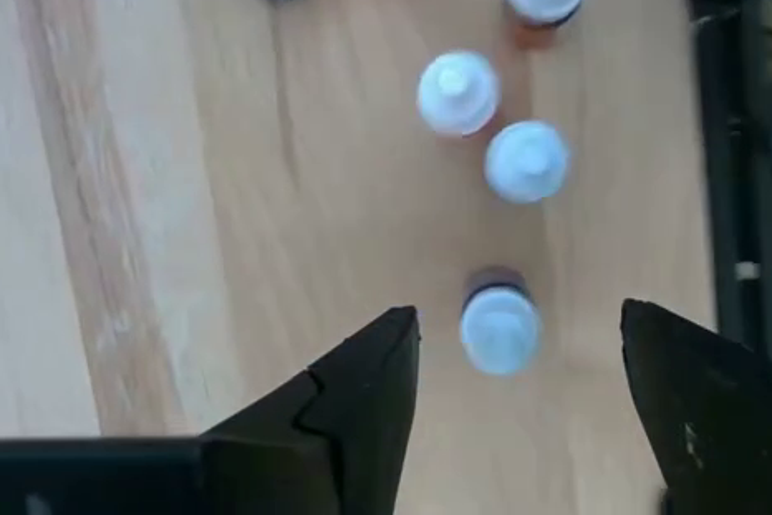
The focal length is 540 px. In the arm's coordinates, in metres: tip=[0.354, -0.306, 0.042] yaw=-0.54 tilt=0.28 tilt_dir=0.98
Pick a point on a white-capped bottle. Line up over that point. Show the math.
White-capped bottle: pixel (499, 327)
Going straight down, the gripper lands at: (513, 311)
Error right in the image ≈ -0.004 m
Error up in the image ≈ -0.003 m
Image right, in the arm's axes = (cos(yaw), sin(yaw)) = (cos(-0.54), sin(-0.54)) = (0.858, -0.514)
Image up, in the arm's axes = (-sin(yaw), cos(yaw)) = (0.514, 0.858)
Move = error right · image right + error up · image up = -0.004 · (0.858, -0.514) + (-0.003) · (0.514, 0.858) = (-0.005, -0.001) m
Goal = tip + move = (0.354, -0.306) + (-0.005, -0.001) = (0.349, -0.307) m
Distance to move = √((-0.005)² + (-0.001)²) = 0.005 m
Lined up before the move (within 0.02 m)? 0.005 < 0.02, so yes
